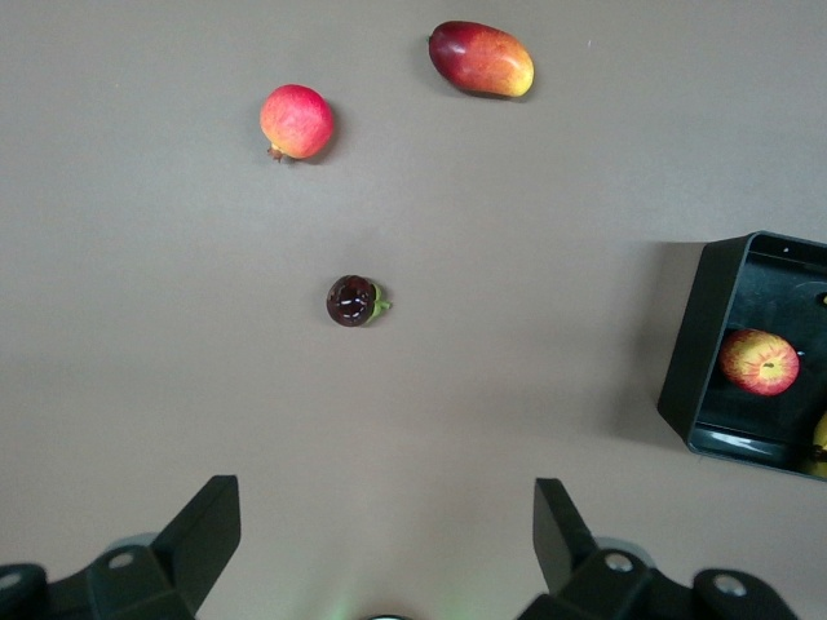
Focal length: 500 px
With respect to the gripper, is the dark fruit near (x=352, y=300) located on the left or on the right? -> Left.
Looking at this photo, what's the depth of the dark fruit near (x=352, y=300)? -> 0.582 metres.
how about the dark fruit near (x=352, y=300), up or down from the gripper axis in the gripper cam? -> Up.
